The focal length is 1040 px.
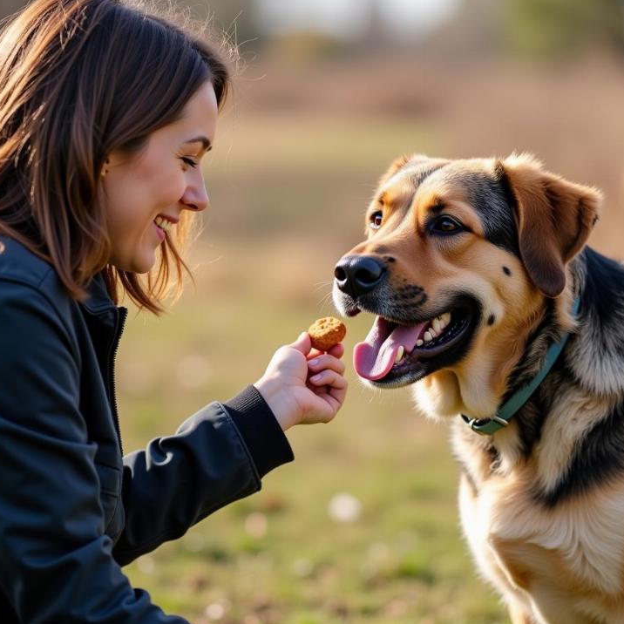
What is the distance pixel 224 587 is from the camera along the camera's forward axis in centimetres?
536

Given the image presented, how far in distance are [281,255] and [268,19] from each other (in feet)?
152

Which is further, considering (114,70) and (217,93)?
(217,93)

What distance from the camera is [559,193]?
3747 mm

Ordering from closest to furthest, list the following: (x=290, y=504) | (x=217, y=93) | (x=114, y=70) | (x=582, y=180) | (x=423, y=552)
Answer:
1. (x=114, y=70)
2. (x=217, y=93)
3. (x=423, y=552)
4. (x=290, y=504)
5. (x=582, y=180)

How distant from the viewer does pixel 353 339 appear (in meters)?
11.1

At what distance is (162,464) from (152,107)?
1080 millimetres

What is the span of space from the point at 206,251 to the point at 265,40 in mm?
40516

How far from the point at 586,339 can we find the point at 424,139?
25.0 meters

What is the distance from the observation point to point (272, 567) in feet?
18.6

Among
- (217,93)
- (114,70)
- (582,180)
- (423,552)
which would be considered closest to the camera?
(114,70)

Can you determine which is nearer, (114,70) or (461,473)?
(114,70)

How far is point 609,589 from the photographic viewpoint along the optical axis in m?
3.47

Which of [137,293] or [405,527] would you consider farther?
[405,527]

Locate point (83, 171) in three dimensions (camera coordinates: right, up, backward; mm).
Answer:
(-582, 358, -2645)

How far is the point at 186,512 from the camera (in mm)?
3204

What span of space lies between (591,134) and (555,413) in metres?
10.1

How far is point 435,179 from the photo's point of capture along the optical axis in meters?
3.97

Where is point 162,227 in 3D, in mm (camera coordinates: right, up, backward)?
(-458, 258, -3186)

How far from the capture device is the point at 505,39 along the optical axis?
51.0 metres

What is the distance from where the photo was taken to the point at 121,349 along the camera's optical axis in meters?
11.2

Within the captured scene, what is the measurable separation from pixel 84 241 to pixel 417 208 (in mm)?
1600

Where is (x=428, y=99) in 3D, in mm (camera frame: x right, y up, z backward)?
(4016, 7326, -35744)
